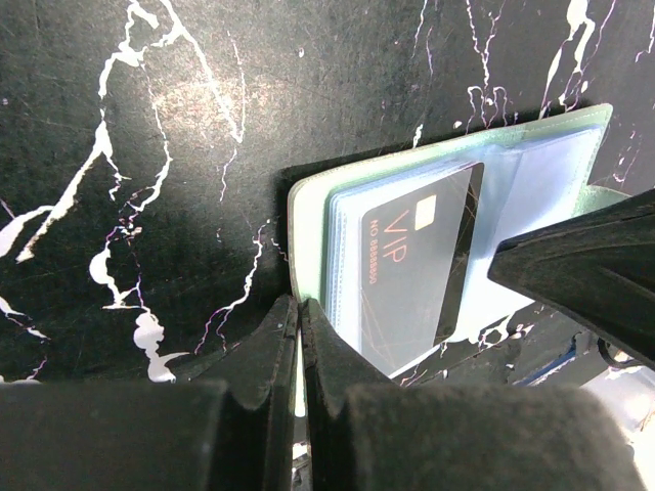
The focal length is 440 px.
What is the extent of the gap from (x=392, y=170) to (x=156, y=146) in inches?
2.87

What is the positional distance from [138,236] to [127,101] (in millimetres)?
33

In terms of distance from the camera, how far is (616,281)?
148 mm

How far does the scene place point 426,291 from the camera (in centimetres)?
17.1

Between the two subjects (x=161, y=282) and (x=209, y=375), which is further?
(x=161, y=282)

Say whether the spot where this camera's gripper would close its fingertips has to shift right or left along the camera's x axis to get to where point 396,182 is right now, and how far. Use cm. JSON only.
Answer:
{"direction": "right", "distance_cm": 3.1}

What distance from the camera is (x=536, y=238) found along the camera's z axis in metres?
0.16

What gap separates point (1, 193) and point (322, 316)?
0.259 ft

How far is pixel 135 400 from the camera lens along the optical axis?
1.25 inches

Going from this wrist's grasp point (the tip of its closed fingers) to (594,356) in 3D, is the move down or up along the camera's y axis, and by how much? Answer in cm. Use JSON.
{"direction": "down", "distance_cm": 7.7}

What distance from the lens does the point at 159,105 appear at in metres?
0.10

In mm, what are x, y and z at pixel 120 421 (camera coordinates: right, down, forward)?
(-15, 13, 31)

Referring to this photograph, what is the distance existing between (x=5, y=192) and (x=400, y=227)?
0.353 feet

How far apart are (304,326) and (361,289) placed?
4.0 cm

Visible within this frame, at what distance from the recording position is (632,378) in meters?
0.49

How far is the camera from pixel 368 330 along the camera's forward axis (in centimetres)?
16.2

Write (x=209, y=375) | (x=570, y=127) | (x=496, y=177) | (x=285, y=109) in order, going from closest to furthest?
(x=209, y=375), (x=285, y=109), (x=496, y=177), (x=570, y=127)

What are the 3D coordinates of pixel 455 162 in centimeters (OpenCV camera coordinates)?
(4.3, -2.8, 15.2)

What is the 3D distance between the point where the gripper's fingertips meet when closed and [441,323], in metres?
0.07

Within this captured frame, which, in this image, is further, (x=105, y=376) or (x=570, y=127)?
(x=570, y=127)

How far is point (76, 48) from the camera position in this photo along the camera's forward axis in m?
0.08

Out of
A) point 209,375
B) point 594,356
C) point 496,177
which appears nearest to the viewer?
point 209,375

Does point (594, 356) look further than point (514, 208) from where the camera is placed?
Yes

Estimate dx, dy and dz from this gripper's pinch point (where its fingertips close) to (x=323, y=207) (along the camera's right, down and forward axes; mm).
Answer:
(9, -30, -18)

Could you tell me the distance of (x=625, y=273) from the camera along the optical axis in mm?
145

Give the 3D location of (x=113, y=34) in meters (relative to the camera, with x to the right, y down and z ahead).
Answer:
(-0.043, -0.042, 0.086)

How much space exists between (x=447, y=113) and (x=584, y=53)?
72 millimetres
